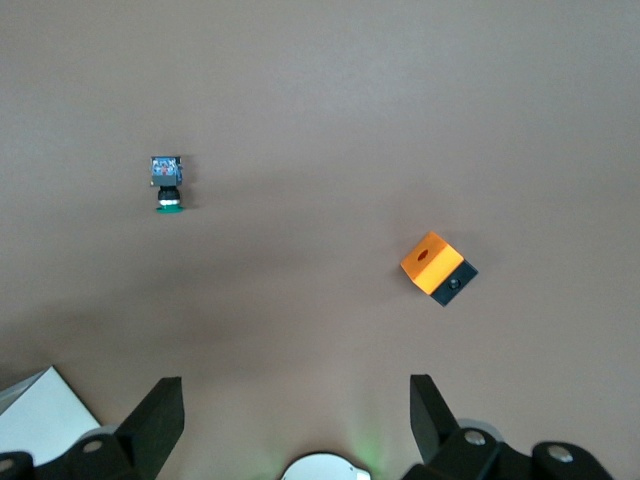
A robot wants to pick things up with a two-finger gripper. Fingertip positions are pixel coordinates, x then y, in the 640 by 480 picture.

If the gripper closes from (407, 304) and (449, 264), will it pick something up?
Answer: No

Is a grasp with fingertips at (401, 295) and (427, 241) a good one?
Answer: No

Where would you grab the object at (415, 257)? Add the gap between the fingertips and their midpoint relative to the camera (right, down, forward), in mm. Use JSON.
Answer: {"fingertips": [[419, 292], [456, 244]], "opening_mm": 90, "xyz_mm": [171, 40, 571]}

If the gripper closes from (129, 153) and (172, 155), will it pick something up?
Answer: No

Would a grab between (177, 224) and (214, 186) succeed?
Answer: No

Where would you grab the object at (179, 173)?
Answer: [[149, 181], [191, 183]]

